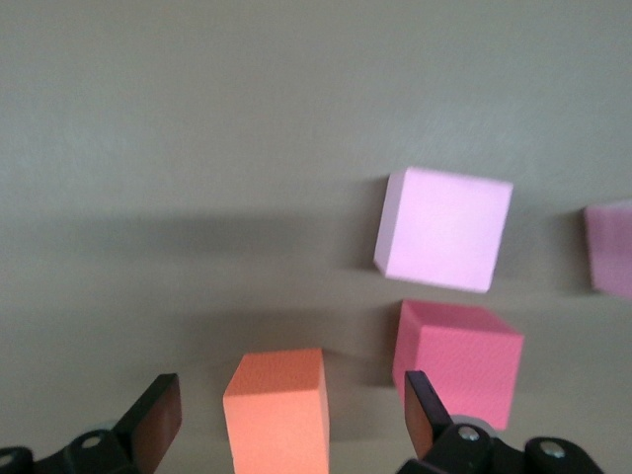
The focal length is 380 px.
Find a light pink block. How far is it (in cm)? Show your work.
Location: (608, 221)
Endpoints: (608, 204), (608, 292)
Size in pixels = 292 − 204 = 88 px
Physical size ≈ 5.9 cm
Distance from the camera = focal length × physical size ÷ size in pixels = 380 × 5.9 ÷ 88 = 25.5 cm
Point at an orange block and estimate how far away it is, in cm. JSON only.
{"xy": [275, 395], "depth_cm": 22.5}
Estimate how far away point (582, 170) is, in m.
0.26
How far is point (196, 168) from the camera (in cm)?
27.1
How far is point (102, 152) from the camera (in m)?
0.27
